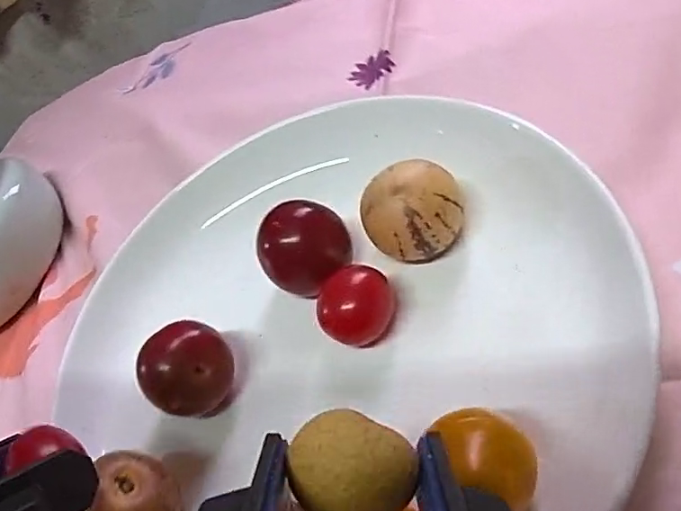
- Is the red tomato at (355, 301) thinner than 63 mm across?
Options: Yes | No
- Yes
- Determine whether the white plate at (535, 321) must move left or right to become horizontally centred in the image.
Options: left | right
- left
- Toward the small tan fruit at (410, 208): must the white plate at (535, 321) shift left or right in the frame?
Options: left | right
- left
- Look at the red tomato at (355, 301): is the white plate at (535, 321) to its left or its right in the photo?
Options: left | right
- right
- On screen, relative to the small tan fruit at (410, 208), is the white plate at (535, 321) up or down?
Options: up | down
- down
